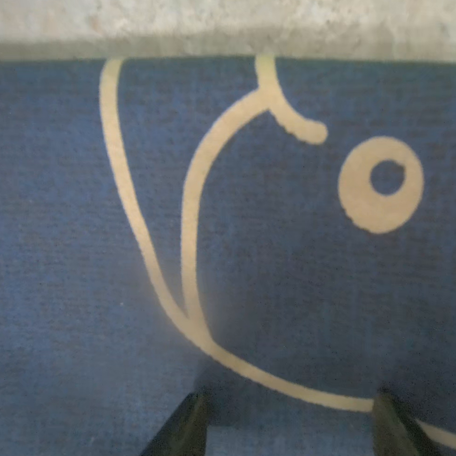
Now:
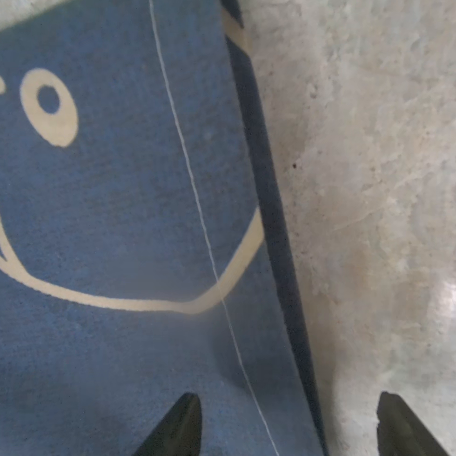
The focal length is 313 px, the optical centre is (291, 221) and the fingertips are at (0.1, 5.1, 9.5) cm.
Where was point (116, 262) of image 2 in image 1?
[353, 357]
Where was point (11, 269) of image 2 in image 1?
[191, 329]
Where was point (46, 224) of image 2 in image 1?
[262, 288]
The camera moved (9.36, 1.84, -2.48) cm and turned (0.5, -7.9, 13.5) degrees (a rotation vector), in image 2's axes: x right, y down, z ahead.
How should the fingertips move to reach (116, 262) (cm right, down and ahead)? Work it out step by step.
Same point in image 1: (353, 357)
Lens distortion: small
Without the rotation = (353, 357) rotated by (-0.5, 7.9, -13.5) degrees = (432, 342)
Shift in x = 432 - 116 = 316 px
Pixels from centre = 432 - 291 = 141 px
Depth = (focal length · move right - pixels from centre · move ahead) / shift = (313 · 9.36 - 141 · (-2.48)) / 316 = (2929.68 - (-349.68)) / 316 = 3279.36 / 316 = 10.4 cm
Right of the camera ≈ -5.8 cm
Down from the camera ≈ 1.2 cm
Offset = (right, down, depth) - fingertips = (-5.8, 1.2, 10.4) - (0.1, 5.1, 9.5) = (-5.9, -3.9, 0.9) cm
Between the fingers? no
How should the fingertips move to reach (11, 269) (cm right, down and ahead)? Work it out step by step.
Same point in image 1: (191, 329)
Lens distortion: small
Without the rotation = (191, 329) rotated by (-0.5, 7.9, -13.5) degrees = (263, 344)
Shift in x = 263 - 11 = 252 px
Pixels from centre = 263 - 291 = -28 px
Depth = (focal length · move right - pixels from centre · move ahead) / shift = (313 · 9.36 - (-28) · (-2.48)) / 252 = (2929.68 - 69.44) / 252 = 2860.24 / 252 = 11.4 cm
Right of the camera = (x - centre x) · depth / focal length = (11 - 291) · 11.4 / 313 = -10.2 cm
Down from the camera = (y - centre y) · depth / focal length = (269 - 221) · 11.4 / 313 = 1.7 cm
Offset = (right, down, depth) - fingertips = (-10.2, 1.7, 11.4) - (0.1, 5.1, 9.5) = (-10.3, -3.4, 1.9) cm
Between the fingers? no
